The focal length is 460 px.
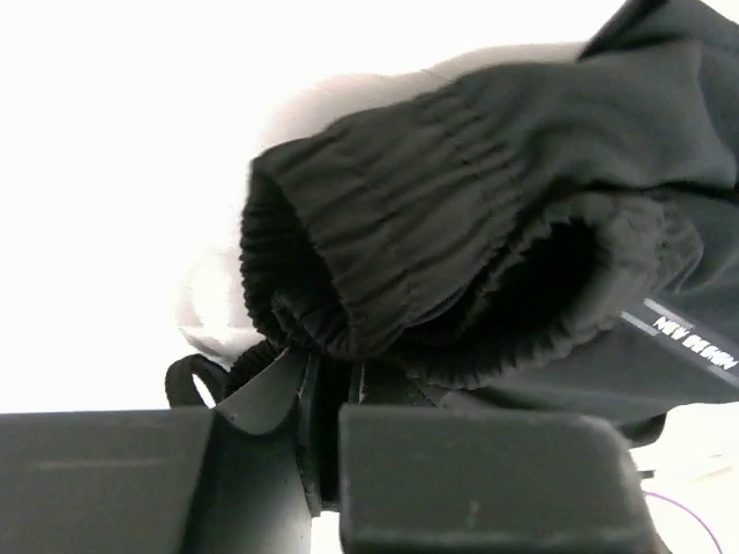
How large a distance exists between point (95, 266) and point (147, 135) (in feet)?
0.140

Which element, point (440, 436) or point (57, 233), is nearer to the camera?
point (440, 436)

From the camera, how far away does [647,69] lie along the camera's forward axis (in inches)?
4.05

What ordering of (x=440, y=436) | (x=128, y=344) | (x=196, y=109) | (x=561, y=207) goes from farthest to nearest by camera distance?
(x=128, y=344) > (x=561, y=207) > (x=196, y=109) > (x=440, y=436)

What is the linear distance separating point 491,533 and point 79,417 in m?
0.030

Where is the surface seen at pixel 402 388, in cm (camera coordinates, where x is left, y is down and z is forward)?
(-0.8, 2.1, 8.9)

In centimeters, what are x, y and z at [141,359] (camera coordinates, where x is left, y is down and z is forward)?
(7.4, 2.6, 15.3)

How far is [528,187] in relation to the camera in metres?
0.108

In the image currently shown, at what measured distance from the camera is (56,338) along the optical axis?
13.5cm

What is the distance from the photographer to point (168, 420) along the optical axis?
4.0cm

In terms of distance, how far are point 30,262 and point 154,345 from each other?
0.048m

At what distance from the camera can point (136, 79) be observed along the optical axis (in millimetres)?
82

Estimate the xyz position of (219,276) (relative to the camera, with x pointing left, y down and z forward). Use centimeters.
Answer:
(4.0, -0.1, 12.7)

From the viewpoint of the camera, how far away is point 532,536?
0.093 feet

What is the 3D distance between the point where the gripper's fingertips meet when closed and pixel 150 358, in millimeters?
67

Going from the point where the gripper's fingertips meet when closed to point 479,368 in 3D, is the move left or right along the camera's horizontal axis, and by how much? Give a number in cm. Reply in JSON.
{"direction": "right", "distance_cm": 3.8}

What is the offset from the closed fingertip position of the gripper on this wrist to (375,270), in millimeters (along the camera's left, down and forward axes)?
(-9, -19, -47)

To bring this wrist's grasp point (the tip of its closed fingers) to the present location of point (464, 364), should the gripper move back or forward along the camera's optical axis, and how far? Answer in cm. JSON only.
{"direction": "back", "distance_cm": 2.4}

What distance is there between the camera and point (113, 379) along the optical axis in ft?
0.522

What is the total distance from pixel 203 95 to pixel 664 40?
103 millimetres

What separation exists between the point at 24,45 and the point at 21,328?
0.277ft

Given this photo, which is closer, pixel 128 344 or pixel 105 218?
pixel 105 218

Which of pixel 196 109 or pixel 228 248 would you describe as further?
pixel 228 248

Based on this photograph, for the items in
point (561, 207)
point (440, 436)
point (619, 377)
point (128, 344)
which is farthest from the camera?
point (619, 377)

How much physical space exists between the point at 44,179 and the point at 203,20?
4.8 cm

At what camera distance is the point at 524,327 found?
0.405 ft

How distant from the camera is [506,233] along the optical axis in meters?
0.112
